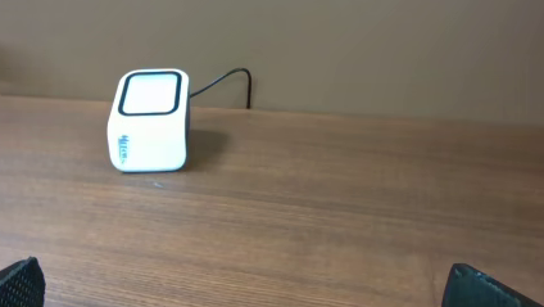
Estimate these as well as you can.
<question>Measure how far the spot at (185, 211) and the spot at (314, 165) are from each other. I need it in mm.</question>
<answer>165 mm</answer>
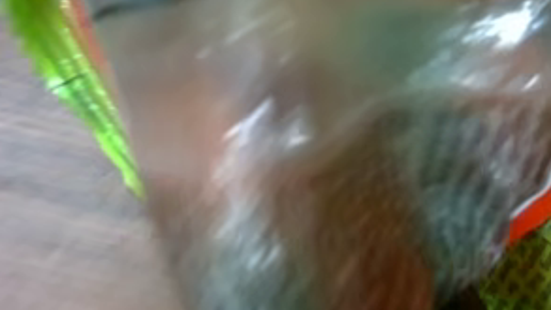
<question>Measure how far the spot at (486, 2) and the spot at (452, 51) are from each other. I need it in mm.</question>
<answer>9 mm</answer>
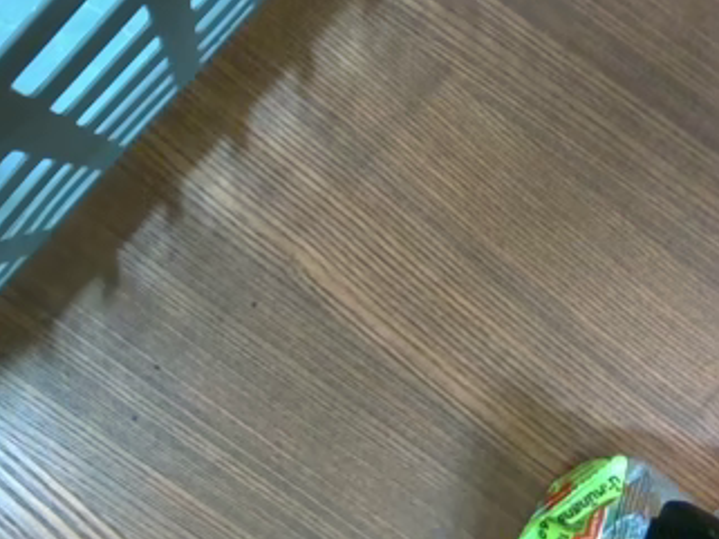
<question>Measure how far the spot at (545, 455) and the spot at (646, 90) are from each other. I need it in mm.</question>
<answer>149 mm</answer>
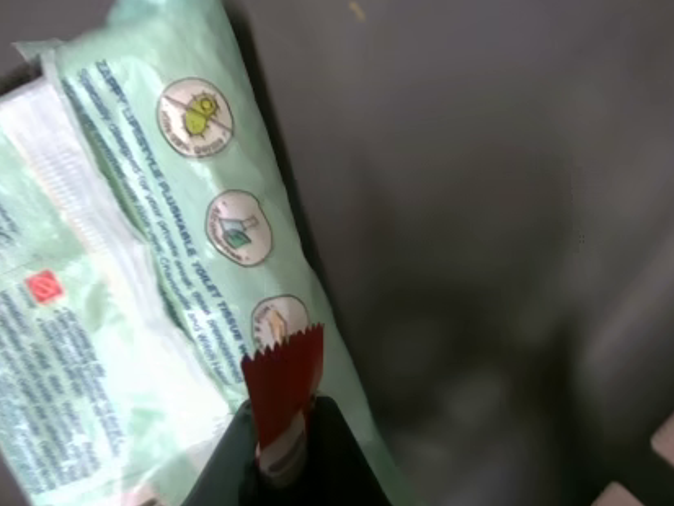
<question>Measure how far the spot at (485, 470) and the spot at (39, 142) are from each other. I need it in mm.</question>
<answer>127 mm</answer>
